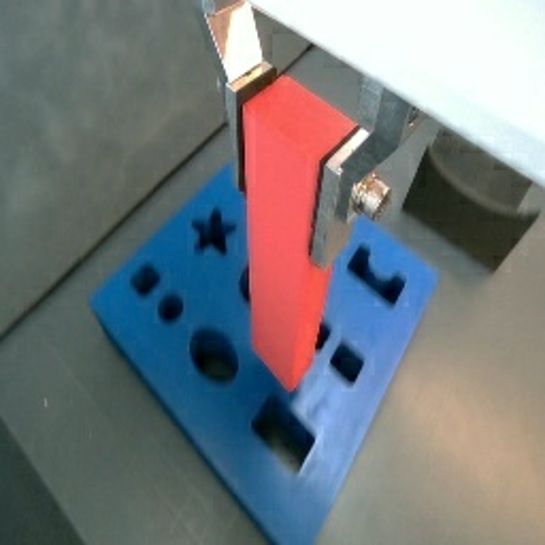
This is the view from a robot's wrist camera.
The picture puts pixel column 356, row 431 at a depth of 24.8 cm.
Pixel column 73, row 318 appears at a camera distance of 33.1 cm.
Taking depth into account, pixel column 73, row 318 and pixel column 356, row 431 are 27.9 cm apart.
